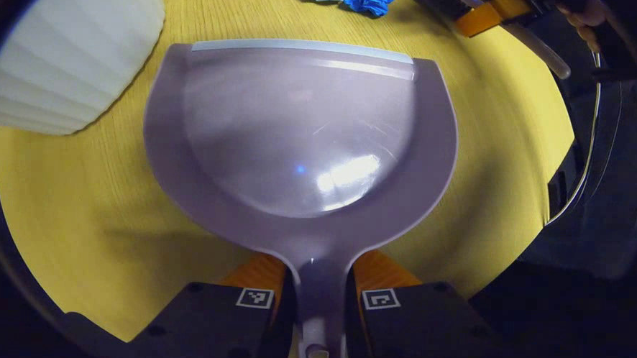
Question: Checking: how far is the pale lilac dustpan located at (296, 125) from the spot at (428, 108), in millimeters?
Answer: Approximately 101 millimeters.

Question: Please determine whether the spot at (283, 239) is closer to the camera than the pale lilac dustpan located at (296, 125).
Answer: Yes.

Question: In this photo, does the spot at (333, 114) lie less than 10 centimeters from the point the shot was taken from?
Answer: No.

